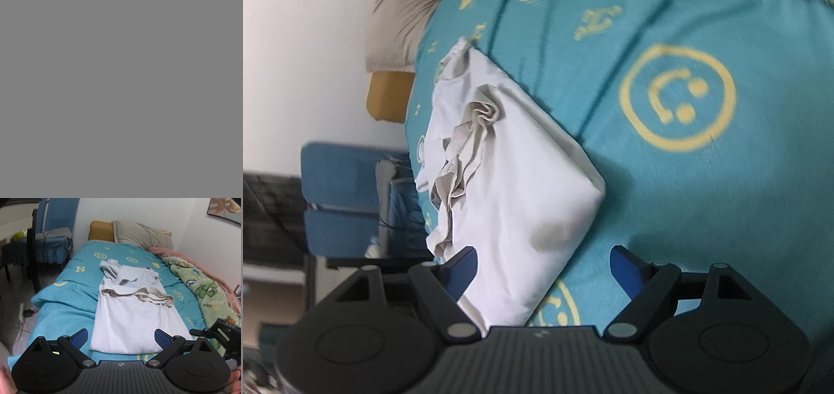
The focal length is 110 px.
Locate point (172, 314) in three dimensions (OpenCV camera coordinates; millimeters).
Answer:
(170, 38, 346)

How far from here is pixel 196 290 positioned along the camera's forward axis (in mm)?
572

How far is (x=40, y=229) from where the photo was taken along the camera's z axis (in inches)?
31.22

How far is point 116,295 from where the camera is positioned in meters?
0.33

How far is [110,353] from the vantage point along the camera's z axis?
211mm

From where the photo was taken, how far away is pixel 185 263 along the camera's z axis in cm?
71.5

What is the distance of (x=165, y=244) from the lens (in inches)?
39.89

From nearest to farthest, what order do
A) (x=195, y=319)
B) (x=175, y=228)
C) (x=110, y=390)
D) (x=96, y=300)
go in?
1. (x=110, y=390)
2. (x=96, y=300)
3. (x=195, y=319)
4. (x=175, y=228)

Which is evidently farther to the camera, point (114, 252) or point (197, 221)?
point (197, 221)

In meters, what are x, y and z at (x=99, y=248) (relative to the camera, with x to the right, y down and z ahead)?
(-0.151, -0.385, 0.709)

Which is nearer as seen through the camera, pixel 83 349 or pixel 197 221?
pixel 83 349

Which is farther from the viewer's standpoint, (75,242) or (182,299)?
(75,242)

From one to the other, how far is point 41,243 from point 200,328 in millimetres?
1165

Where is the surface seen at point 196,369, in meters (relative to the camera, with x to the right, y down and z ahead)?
(0.044, 0.038, 0.046)

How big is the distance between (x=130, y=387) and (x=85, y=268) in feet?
1.57

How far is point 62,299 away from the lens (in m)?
0.29

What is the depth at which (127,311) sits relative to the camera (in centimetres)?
30.1

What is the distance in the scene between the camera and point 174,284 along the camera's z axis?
62.9cm

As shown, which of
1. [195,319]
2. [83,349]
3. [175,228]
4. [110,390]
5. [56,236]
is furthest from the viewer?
[175,228]

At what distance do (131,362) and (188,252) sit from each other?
1.43 metres

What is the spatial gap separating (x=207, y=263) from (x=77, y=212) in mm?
1435

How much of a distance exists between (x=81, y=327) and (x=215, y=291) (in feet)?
2.29

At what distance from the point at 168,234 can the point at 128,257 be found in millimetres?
807
